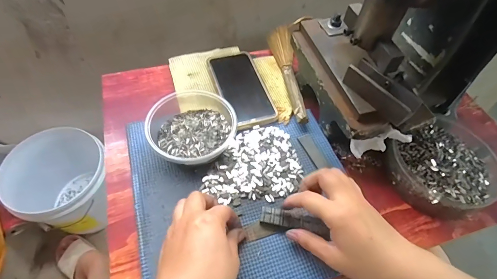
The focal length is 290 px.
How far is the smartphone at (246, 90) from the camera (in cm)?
45.6
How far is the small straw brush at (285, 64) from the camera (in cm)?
47.9
